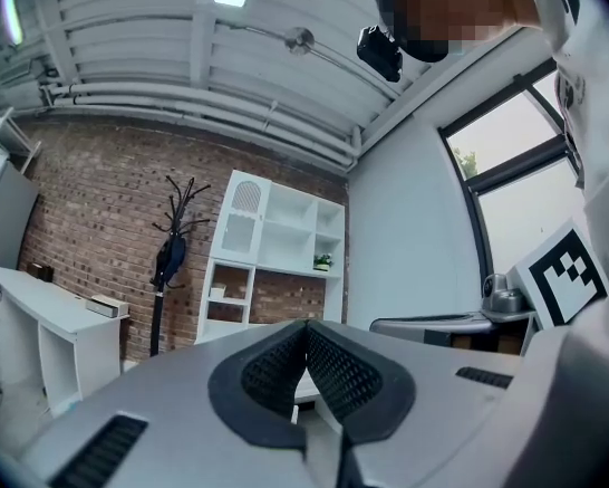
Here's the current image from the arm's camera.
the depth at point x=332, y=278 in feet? 4.9
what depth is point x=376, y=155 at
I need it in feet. 5.6
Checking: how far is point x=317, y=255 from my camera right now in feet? 5.1
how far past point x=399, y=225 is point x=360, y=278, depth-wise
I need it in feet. 1.0
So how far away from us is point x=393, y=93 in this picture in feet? 4.1
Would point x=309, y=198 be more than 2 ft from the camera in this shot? yes
